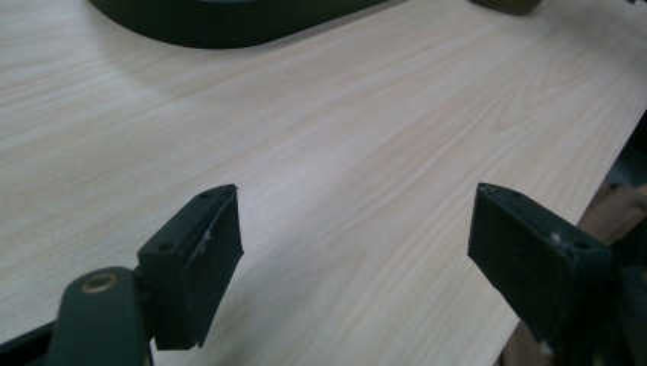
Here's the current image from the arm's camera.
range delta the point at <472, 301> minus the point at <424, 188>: -2.7 centimeters.
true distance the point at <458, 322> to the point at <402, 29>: 21.0 centimeters.
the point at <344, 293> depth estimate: 14.0 centimeters.
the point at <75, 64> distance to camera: 16.5 centimeters.
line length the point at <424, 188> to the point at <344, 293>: 7.5 centimeters.
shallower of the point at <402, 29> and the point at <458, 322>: The point at <458, 322>.
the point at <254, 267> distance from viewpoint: 13.6 centimeters.
